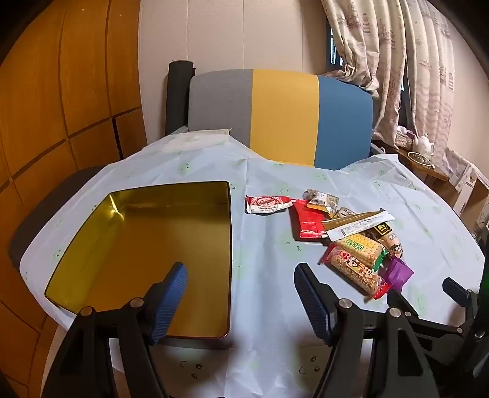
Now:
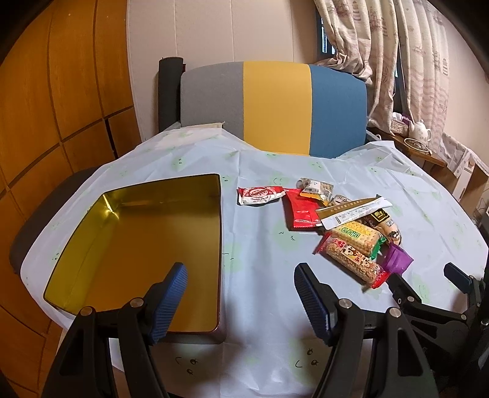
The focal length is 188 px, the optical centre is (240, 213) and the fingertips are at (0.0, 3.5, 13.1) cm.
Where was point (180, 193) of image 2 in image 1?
[188, 198]
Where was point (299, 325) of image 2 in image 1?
[303, 332]
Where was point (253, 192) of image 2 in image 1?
[260, 201]
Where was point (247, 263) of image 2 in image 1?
[253, 271]
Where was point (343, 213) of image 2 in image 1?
[348, 225]
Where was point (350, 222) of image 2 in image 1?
[354, 234]
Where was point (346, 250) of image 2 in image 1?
[350, 261]
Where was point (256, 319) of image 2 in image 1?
[261, 326]
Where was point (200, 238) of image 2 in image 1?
[207, 243]
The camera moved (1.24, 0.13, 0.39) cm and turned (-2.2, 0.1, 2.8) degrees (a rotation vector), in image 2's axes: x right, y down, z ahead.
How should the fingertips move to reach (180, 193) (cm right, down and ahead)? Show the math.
Same point in image 1: (188, 198)
Lens distortion: small
Corrected for the turn = (188, 198) rotated by (2.2, -0.1, -2.8) degrees = (187, 193)
Parallax in x = 187 − 180 = 7 px, too small to triangulate
Estimated depth ≈ 35.0 cm
Right of the camera ≈ -11.6 cm
Down from the camera ≈ -3.8 cm
Offset = (right, down, depth) − fingertips = (-11.6, -3.8, 35.0) − (0.0, 3.5, 13.1) = (-11.6, -7.3, 21.9) cm
Is that point where the fingertips would close? no
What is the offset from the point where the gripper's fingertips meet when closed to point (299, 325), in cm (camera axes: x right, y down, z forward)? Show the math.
Same point in image 1: (303, 332)
Lens distortion: too large to triangulate
Estimated depth ≈ 17.7 cm
Right of the camera ≈ 6.7 cm
Down from the camera ≈ 12.7 cm
Offset = (right, down, depth) − fingertips = (6.7, 12.7, 17.7) − (0.0, 3.5, 13.1) = (6.7, 9.2, 4.6) cm
Is that point where the fingertips would close? no
